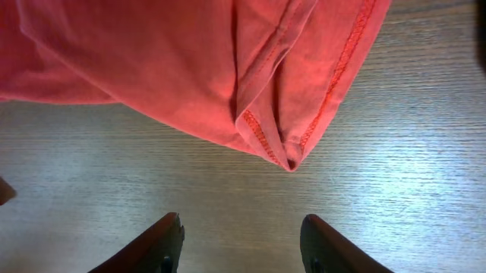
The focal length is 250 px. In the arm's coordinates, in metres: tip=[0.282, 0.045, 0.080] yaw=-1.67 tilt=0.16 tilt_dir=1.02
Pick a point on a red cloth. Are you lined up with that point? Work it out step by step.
Red cloth: at (235, 68)
Going straight down, the gripper lands at: (258, 146)
Error right in the image ≈ -0.016 m
Error up in the image ≈ 0.052 m
Image right, in the arm's axes = (cos(yaw), sin(yaw)) = (cos(-1.67), sin(-1.67)) = (-0.099, -0.995)
Image up, in the arm's axes = (-sin(yaw), cos(yaw)) = (0.995, -0.099)
Move = error right × image right + error up × image up = -0.016 × (-0.099, -0.995) + 0.052 × (0.995, -0.099) = (0.053, 0.011) m
Goal = tip + move = (0.282, 0.045) + (0.053, 0.011) = (0.335, 0.056) m
Distance to move = √(0.053² + 0.011²) = 0.054 m
Lined up (within 0.02 m)? 0.054 ≥ 0.02, so no
